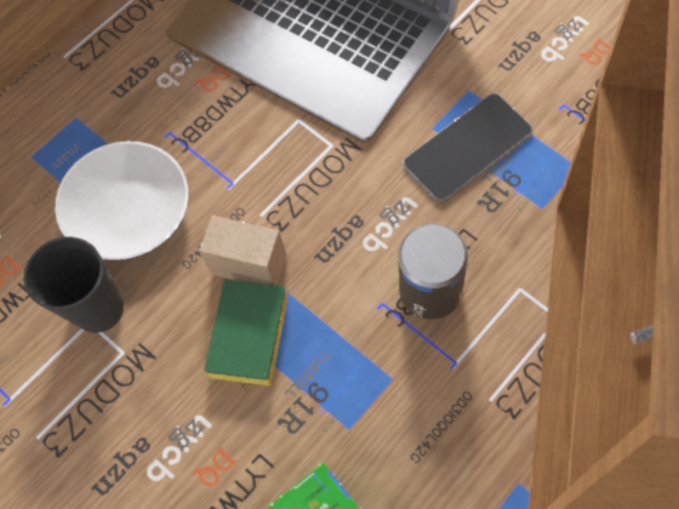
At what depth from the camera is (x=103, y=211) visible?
1109 mm

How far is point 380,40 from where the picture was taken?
116.9 cm

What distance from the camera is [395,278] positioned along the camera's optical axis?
105.3cm

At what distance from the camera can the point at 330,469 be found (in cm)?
97.1

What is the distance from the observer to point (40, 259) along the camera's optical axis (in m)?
0.980

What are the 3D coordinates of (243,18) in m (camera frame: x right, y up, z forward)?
(-0.125, 0.308, 1.197)

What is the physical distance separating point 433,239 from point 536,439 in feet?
0.798

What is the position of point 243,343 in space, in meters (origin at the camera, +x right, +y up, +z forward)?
(-0.106, -0.098, 1.004)

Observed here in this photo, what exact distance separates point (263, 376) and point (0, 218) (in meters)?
0.390

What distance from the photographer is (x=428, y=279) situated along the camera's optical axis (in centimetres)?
93.1

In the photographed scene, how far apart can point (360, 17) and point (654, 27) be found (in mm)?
522

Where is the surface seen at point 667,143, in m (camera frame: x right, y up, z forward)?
(0.185, 0.063, 0.497)

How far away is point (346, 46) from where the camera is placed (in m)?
1.170

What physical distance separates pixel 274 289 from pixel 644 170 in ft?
1.434

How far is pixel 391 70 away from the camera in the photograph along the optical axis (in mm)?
1151

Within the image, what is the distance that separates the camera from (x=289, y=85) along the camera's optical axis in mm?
1152
